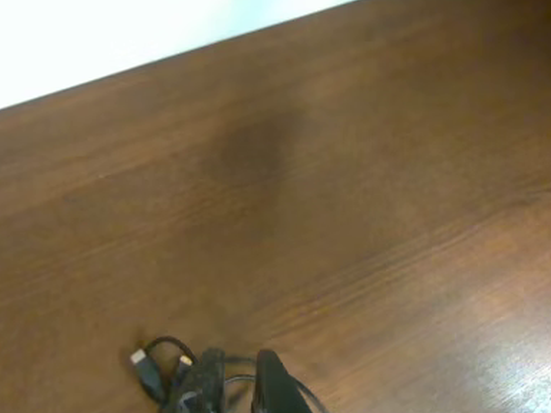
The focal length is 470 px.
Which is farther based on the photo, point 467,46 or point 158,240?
point 467,46

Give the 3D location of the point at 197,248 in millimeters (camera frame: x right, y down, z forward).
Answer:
(-94, 51, 553)

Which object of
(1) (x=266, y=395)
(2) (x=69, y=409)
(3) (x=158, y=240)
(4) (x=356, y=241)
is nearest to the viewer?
(1) (x=266, y=395)

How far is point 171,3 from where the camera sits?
587mm

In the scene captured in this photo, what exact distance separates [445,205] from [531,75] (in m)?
0.320

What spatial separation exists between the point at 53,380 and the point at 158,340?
0.368 ft

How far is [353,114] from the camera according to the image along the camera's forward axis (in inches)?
26.89

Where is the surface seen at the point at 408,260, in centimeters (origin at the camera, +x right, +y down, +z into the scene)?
(16.6, 6.8, 59.7)

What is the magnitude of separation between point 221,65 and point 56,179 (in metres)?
0.285

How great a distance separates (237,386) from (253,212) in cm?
20.6

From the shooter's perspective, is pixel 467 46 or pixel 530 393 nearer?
pixel 530 393

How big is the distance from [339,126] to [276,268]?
234 mm

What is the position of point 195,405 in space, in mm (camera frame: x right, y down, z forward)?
(-12, 30, 68)

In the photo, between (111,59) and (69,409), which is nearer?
(69,409)

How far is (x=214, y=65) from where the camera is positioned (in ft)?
2.219

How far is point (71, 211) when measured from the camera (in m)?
0.544

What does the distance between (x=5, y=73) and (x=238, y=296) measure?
1.275ft

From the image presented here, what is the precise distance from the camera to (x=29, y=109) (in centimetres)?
59.2

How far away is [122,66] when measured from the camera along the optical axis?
0.637 metres

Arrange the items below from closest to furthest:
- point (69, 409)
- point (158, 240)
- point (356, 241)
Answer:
point (69, 409)
point (158, 240)
point (356, 241)

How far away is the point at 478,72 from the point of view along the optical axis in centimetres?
76.5

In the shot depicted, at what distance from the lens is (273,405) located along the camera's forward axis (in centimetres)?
7.1

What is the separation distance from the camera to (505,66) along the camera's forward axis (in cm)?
78.2
